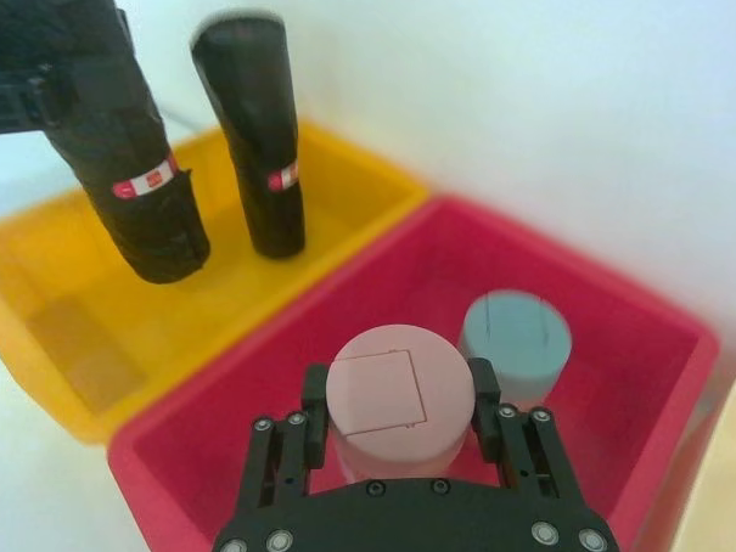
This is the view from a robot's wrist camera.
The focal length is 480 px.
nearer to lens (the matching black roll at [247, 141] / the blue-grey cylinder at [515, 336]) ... blue-grey cylinder
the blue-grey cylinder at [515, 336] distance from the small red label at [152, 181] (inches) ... 7.3
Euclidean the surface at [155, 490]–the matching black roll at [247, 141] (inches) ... 7.6
